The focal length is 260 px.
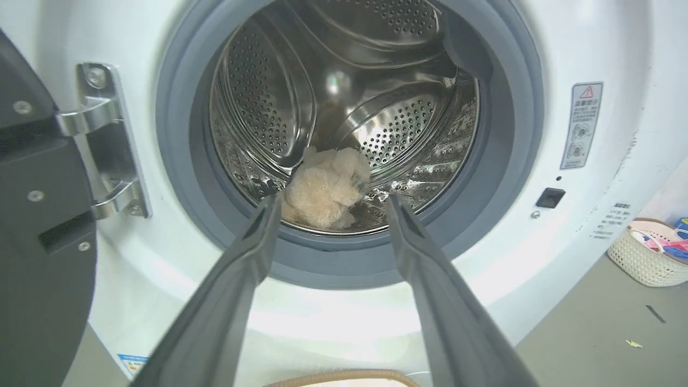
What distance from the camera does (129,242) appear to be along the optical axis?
265 millimetres

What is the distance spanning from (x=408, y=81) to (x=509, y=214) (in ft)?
1.264

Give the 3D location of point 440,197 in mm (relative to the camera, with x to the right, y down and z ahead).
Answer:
(127, 15, 333)

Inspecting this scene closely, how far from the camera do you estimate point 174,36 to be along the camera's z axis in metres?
0.179

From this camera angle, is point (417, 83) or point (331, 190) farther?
point (417, 83)

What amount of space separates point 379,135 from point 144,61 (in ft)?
1.620

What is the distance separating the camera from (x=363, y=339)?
0.356m

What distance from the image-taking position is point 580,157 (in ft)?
0.777

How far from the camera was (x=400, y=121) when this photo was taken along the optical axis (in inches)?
23.90

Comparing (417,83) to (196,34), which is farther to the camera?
(417,83)

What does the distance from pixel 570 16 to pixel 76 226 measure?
399 millimetres

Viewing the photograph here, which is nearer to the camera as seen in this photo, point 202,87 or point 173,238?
point 202,87

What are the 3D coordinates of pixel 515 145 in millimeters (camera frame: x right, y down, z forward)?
(153, -36, 226)

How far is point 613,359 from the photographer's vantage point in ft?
2.040

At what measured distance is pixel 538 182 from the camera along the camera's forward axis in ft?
0.825

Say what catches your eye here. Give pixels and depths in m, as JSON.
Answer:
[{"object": "plush laundry", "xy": [327, 187], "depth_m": 0.423}]

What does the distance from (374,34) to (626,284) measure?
1182 millimetres

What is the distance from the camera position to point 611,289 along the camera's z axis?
828mm
